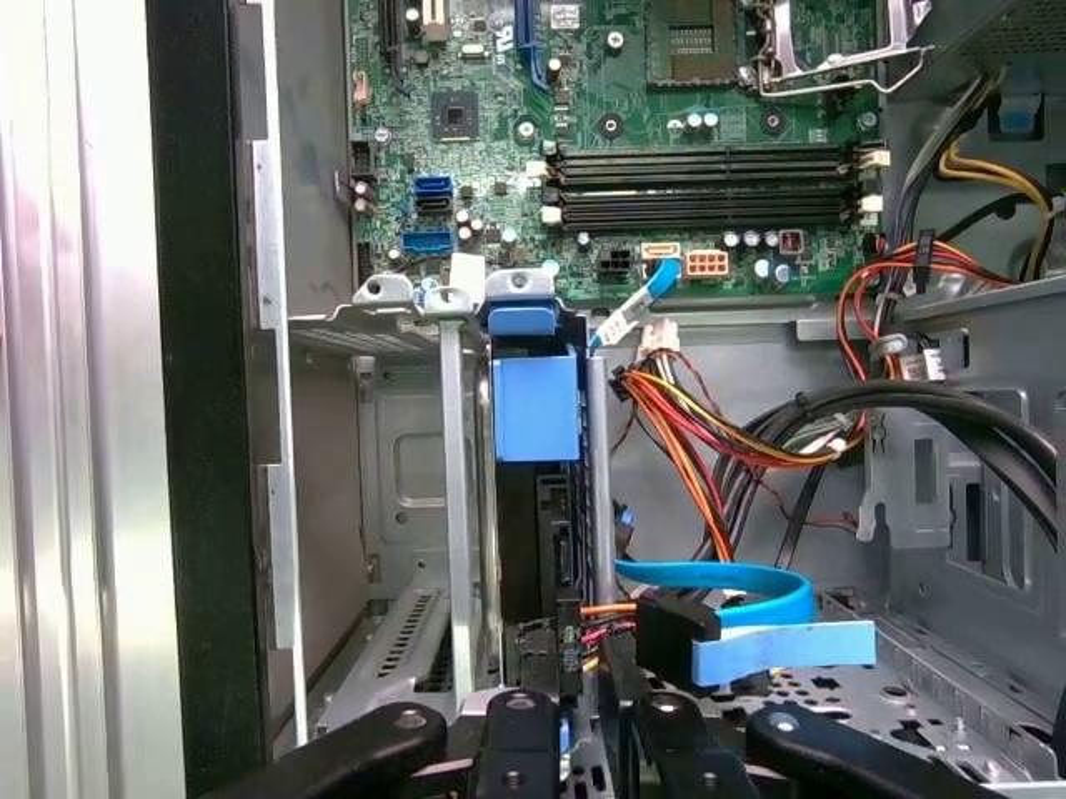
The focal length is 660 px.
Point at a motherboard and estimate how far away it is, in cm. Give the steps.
Position in the image: (590, 140)
Endpoints: (352, 153), (868, 153)
Size in the image = 868 - 352 = 516 px
Physical size ≈ 23.4 cm
Depth = focal length * physical size / size in the image = 660 * 23.4 / 516 = 29.9 cm
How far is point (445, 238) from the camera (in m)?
0.306
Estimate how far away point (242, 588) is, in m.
0.152
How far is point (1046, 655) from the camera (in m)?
0.220
